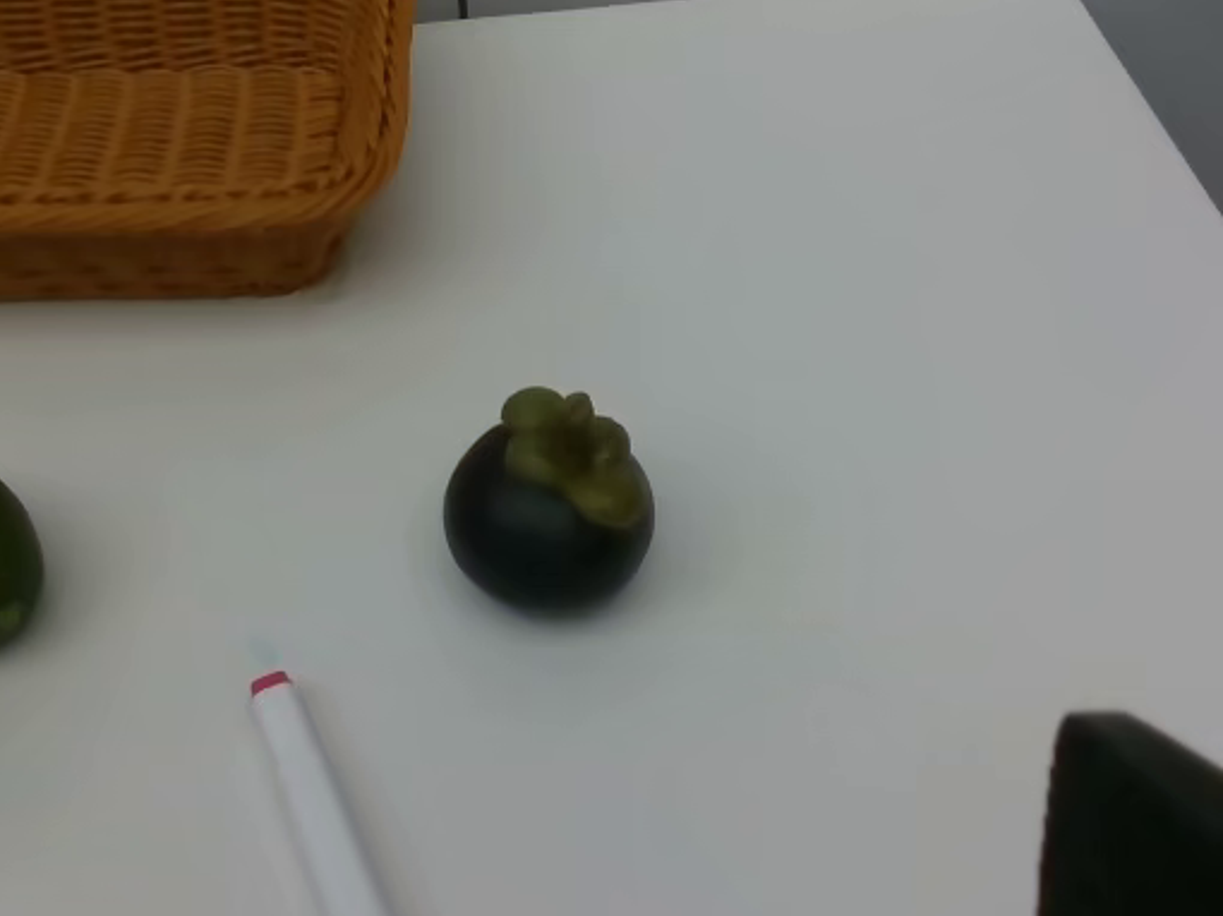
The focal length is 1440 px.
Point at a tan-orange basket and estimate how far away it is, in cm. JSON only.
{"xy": [51, 240], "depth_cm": 50.0}
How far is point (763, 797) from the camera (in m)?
0.40
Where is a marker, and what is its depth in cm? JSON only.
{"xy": [332, 828], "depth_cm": 38.2}
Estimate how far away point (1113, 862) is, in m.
0.11
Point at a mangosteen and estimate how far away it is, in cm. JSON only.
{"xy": [550, 504], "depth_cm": 40.3}
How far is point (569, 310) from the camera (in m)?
0.52
